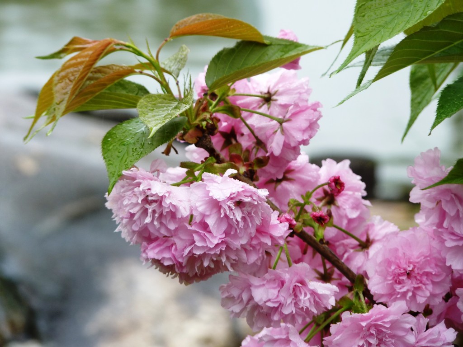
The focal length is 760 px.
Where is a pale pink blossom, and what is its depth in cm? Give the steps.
Position in the image: (276, 296)
Opposite edges: (222, 299), (337, 291)
Apparent size = sqrt((337 - 222)^2 + (299 - 291)^2) = 115 px
True size: about 6.4 cm
Distance from the camera = focal length * true size / apparent size = 760 * 6.4 / 115 = 42.3 cm
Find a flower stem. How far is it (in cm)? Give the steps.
Position in the image: (326, 323)
Opposite edges: (304, 340), (348, 306)
Apparent size = sqrt((348 - 304)^2 + (340 - 306)^2) = 56 px
True size: about 3.2 cm
Distance from the camera = focal length * true size / apparent size = 760 * 3.2 / 56 = 43.4 cm
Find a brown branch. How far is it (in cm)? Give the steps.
Position in the image: (302, 235)
Opposite edges: (199, 138), (374, 300)
Apparent size = sqrt((374 - 199)^2 + (300 - 138)^2) = 238 px
True size: about 13.9 cm
Distance from the camera = focal length * true size / apparent size = 760 * 13.9 / 238 = 44.4 cm
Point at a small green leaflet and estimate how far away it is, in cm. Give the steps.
Position in the image: (252, 60)
Opposite edges: (205, 74), (322, 47)
Apparent size = sqrt((322 - 205)^2 + (74 - 47)^2) = 120 px
True size: about 6.9 cm
Distance from the camera = focal length * true size / apparent size = 760 * 6.9 / 120 = 43.7 cm
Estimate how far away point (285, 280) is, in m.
0.42
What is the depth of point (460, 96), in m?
0.39
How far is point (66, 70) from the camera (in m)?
0.43
